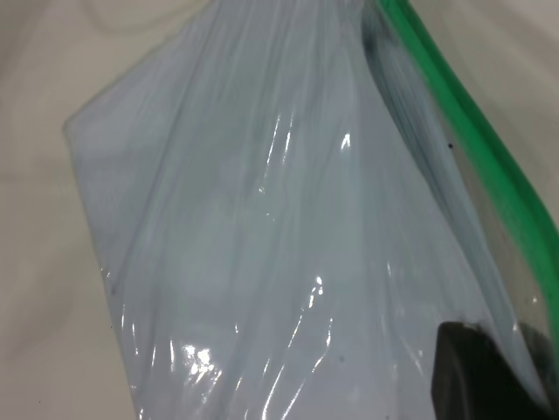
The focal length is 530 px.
In camera coordinates, the point at <148, 199> has a depth of 0.305 metres.
The distance from the camera to the point at <390, 223> comes out to 0.230 metres.
Seen from the camera, the point at <148, 159> lies at a depth of 0.316 metres.
